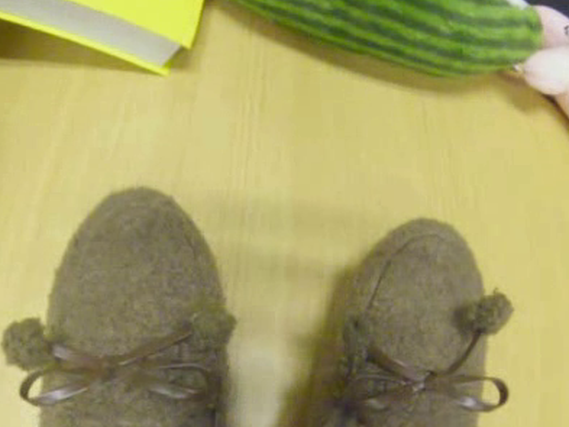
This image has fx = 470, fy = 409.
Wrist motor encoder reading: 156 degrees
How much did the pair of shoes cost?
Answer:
Can't tell from the photo.
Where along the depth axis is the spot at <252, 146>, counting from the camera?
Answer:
308 millimetres.
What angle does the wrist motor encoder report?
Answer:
The wrist motor encoder reports 156 degrees.
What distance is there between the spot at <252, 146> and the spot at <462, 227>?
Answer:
149 millimetres.
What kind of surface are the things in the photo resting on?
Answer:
They are on a light, yellowish surface that looks like wood.
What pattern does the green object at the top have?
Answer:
Dark and light green stripes.
